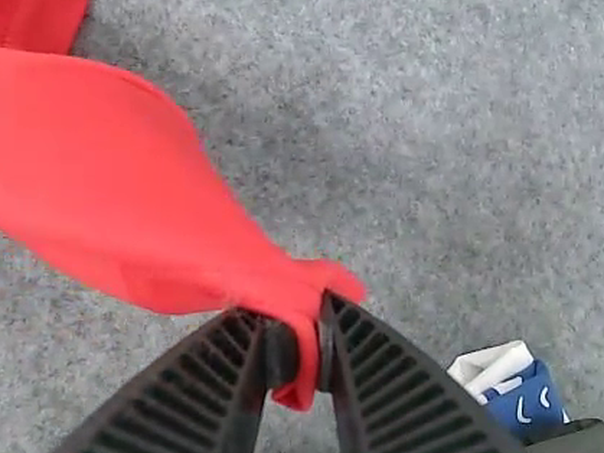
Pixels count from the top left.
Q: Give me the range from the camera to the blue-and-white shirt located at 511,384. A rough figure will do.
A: about 12 in
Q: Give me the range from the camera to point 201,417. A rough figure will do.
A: about 4 in
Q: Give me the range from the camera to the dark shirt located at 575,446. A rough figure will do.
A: about 11 in
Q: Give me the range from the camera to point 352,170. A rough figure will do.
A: about 13 in
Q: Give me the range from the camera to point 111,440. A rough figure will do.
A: about 4 in
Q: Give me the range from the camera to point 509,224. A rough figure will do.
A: about 13 in
